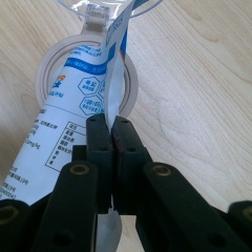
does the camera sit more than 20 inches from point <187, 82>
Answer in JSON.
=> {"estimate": false}
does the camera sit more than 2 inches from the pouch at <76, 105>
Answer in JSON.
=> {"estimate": true}
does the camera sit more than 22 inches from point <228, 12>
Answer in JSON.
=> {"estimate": false}
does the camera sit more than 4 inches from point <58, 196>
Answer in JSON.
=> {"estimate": false}
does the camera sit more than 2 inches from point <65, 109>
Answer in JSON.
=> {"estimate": true}
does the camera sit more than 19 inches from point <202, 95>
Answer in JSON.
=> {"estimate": false}
